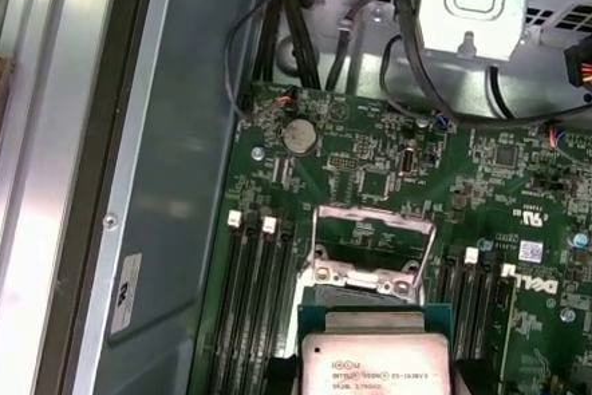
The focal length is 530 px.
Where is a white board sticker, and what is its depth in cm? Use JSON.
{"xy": [129, 293], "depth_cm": 21.1}
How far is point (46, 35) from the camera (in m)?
0.359
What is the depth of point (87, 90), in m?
0.355
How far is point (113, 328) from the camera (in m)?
0.202
